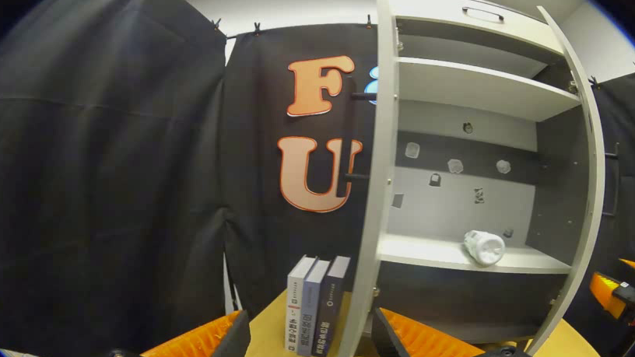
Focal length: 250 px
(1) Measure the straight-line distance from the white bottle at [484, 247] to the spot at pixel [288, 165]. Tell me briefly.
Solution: Straight line: 747 mm.
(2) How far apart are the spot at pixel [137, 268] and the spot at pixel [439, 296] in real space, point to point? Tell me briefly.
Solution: Around 906 mm, point to point.
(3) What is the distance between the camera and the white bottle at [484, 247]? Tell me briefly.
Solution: About 359 mm from the camera.
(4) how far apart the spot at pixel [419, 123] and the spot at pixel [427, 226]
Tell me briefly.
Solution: Approximately 351 mm.
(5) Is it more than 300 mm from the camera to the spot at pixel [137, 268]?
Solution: yes
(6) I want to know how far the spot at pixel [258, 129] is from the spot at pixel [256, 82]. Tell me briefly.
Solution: They're about 266 mm apart.
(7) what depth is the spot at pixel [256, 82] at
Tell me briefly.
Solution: 1023 mm from the camera.
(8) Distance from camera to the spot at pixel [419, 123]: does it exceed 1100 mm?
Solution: no
